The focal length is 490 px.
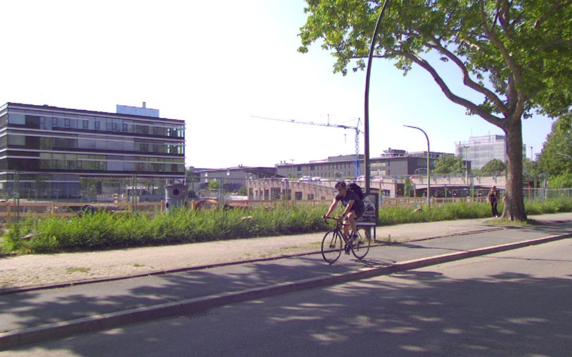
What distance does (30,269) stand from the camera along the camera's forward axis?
8.11m

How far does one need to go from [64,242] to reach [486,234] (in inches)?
529

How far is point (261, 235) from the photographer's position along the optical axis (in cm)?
1522

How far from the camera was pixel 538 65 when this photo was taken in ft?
81.9

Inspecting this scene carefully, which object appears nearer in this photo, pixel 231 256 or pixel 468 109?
pixel 231 256

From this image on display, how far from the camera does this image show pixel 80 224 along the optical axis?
11.2 m

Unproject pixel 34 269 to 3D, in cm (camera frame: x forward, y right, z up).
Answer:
(815, -443, -154)

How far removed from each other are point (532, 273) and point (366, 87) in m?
6.68

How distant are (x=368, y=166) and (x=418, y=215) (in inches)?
362

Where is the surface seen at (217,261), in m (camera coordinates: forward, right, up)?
(9.40, -1.35, -1.57)

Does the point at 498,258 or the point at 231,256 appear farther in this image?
the point at 498,258

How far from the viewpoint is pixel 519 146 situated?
2262cm

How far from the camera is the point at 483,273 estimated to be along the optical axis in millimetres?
9680

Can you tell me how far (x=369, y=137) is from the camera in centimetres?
1432

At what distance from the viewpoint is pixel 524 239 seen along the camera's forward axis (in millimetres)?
15809

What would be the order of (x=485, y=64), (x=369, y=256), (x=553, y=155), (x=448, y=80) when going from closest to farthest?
(x=369, y=256) < (x=448, y=80) < (x=485, y=64) < (x=553, y=155)

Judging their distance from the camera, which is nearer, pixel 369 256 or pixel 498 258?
pixel 369 256

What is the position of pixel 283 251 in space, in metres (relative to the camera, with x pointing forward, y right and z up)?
(11.01, -0.08, -1.60)

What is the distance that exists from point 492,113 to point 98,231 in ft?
61.6

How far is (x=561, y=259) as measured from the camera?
1180 centimetres

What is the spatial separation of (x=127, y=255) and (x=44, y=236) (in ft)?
7.59

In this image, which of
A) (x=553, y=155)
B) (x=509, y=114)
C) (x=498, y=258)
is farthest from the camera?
(x=553, y=155)

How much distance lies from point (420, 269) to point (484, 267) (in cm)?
134
